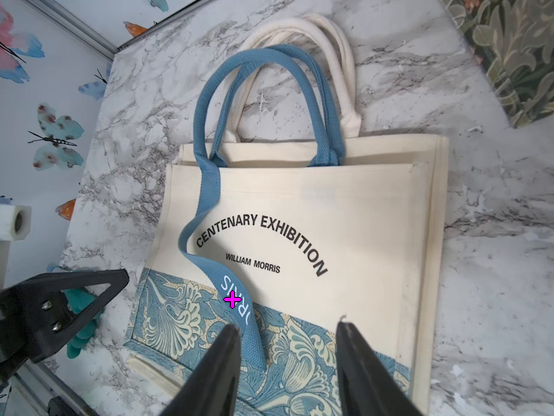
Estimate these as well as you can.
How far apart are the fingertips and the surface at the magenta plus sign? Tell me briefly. The fingertips are 18.0 cm from the surface at the magenta plus sign.
